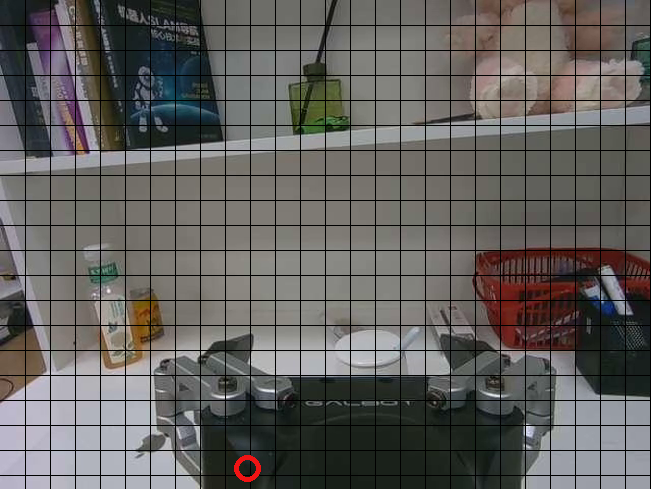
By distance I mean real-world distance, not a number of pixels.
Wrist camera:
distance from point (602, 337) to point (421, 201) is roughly 351 mm
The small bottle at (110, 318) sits 621 mm from the camera.
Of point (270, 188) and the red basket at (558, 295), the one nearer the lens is the red basket at (558, 295).
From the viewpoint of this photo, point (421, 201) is 719 mm away.
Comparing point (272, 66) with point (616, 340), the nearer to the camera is point (616, 340).
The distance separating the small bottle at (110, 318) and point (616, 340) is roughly 701 mm.
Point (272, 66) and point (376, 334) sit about 494 mm from each other.
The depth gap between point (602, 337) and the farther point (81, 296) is 234 mm.
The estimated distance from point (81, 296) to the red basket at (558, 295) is 776 mm.
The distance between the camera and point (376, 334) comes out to 488 mm.
